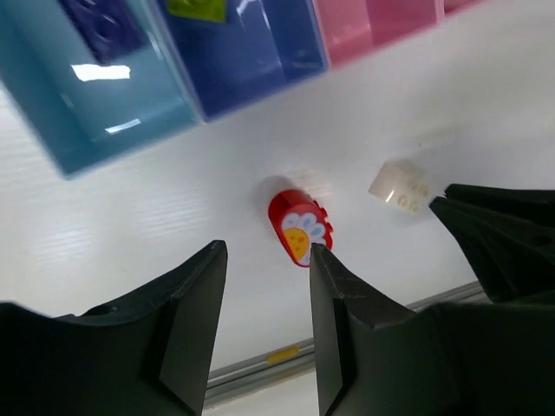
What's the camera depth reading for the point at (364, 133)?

291 millimeters

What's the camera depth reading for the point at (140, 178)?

247 millimeters

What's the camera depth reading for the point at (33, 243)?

242 millimeters

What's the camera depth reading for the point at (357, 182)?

309 millimeters

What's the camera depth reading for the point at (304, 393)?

400 millimeters

